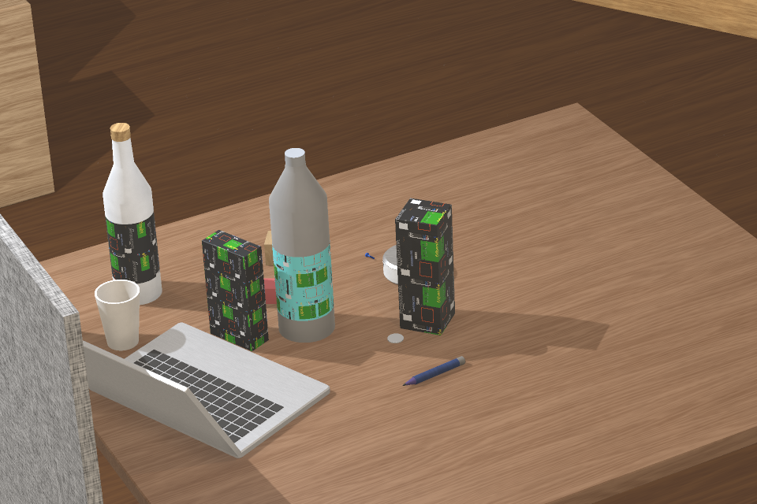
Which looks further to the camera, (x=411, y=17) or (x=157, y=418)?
(x=411, y=17)

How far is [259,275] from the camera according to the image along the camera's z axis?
3.73 metres

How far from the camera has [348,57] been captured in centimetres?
636.0

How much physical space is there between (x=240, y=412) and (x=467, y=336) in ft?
1.29

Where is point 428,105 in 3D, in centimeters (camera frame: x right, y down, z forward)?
(12.4, -36.4, 611.8)

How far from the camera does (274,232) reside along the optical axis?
370.8 cm

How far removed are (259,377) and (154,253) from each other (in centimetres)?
31.5

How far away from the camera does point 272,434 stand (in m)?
3.58

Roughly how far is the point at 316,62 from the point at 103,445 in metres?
2.87

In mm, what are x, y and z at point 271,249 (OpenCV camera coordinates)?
(-172, -4, 3966)

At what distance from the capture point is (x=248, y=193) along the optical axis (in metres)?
5.79

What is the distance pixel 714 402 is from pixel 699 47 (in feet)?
9.31

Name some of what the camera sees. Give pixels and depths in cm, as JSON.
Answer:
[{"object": "bottle", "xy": [131, 220], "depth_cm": 381.8}, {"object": "marker", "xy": [436, 371], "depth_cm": 368.8}]

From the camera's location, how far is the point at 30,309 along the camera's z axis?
9.858ft

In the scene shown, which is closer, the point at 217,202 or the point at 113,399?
the point at 113,399

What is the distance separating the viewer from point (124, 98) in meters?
6.22

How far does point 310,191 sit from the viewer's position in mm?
3670

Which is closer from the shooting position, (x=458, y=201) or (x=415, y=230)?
(x=415, y=230)
